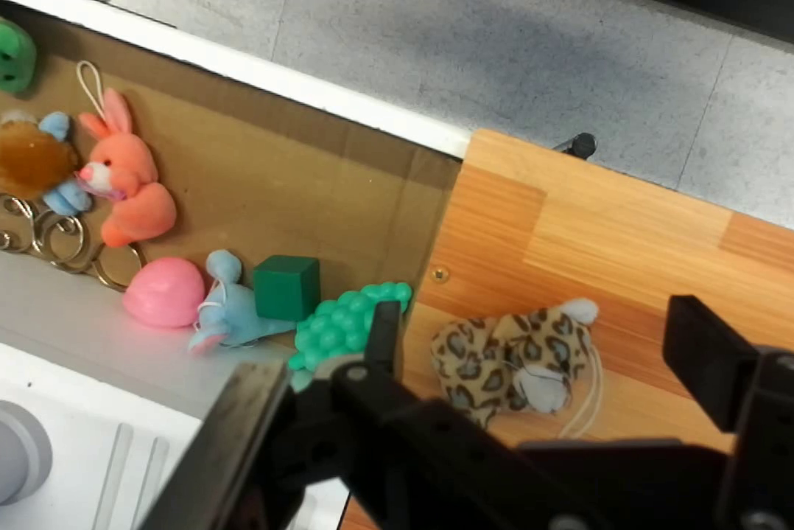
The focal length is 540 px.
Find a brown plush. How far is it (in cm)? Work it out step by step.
Position in the image: (29, 161)
Endpoints: (7, 192), (45, 132)
Span in pixels = √((45 - 7)² + (192 - 132)²) = 71 px
Physical span ≈ 4.1 cm
Depth = focal length · physical span / span in pixels = 540 · 4.1 / 71 = 31.2 cm
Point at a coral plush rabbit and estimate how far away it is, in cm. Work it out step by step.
Position in the image: (118, 175)
Endpoints: (95, 115), (146, 239)
Span in pixels = √((146 - 95)² + (239 - 115)²) = 134 px
Physical span ≈ 8.0 cm
Depth = focal length · physical span / span in pixels = 540 · 8.0 / 134 = 32.2 cm
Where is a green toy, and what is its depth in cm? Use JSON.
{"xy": [334, 330], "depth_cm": 30.0}
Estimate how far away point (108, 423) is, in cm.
25.1
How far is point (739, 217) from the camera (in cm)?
20.2
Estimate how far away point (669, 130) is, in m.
0.728
